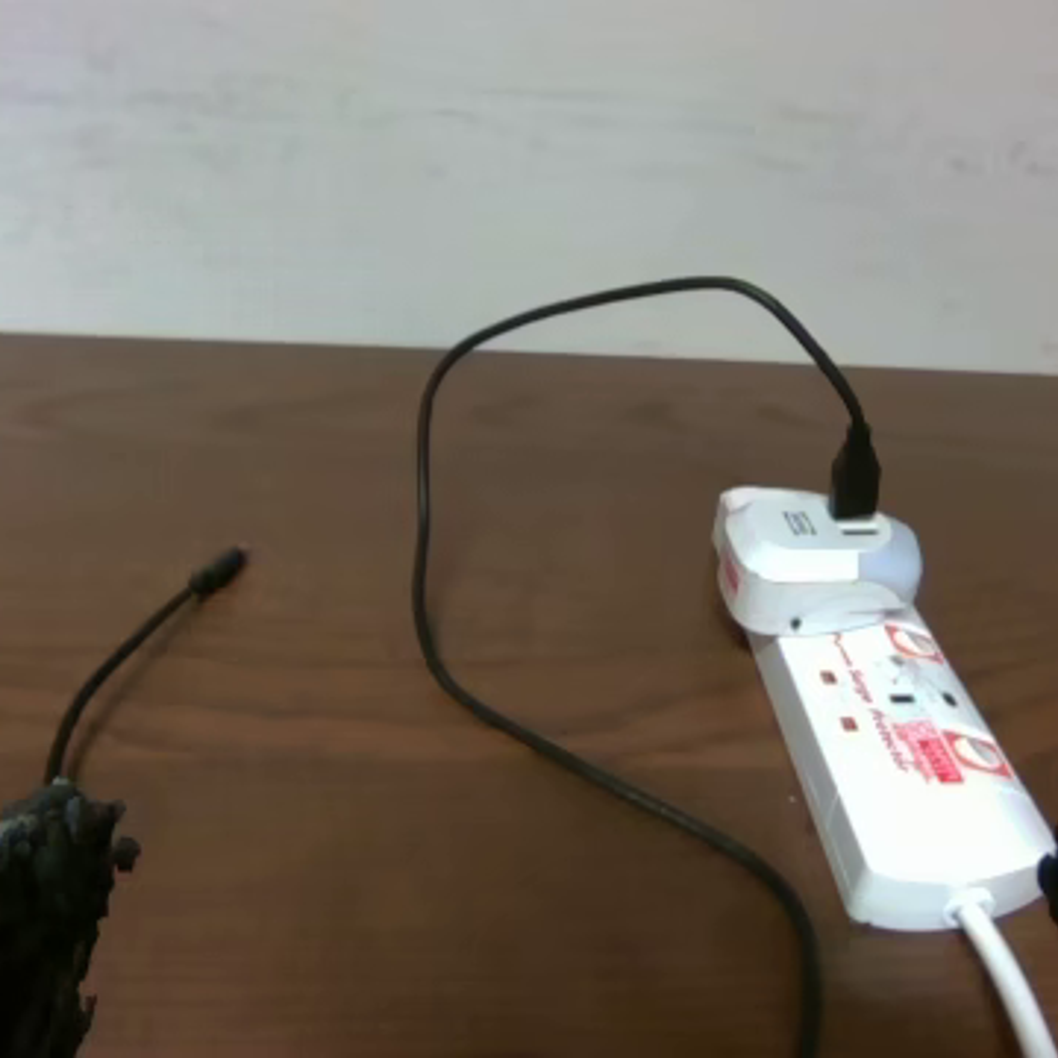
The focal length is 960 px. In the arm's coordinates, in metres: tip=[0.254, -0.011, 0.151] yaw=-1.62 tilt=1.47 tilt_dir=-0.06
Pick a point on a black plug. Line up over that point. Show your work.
Black plug: pixel (856, 468)
Spot straight below the gripper: below the picture
Offset right in the picture ≈ 0.108 m
Offset up in the picture ≈ 0.239 m
Picture right, in the arm's axes = (cos(yaw), sin(yaw)) = (cos(-1.62), sin(-1.62)) = (-0.049, -0.999)
Picture up, in the arm's axes = (-sin(yaw), cos(yaw)) = (0.999, -0.049)
Move = offset right × picture right + offset up × picture up = 0.108 × (-0.049, -0.999) + 0.239 × (0.999, -0.049) = (0.233, -0.120) m
Target = tip + move = (0.254, -0.011) + (0.233, -0.120) = (0.487, -0.131) m
Length of the move = √(0.233² + (-0.120)²) = 0.262 m
Lined up to begin with (within 0.02 m)? 0.262 ≥ 0.02, so no
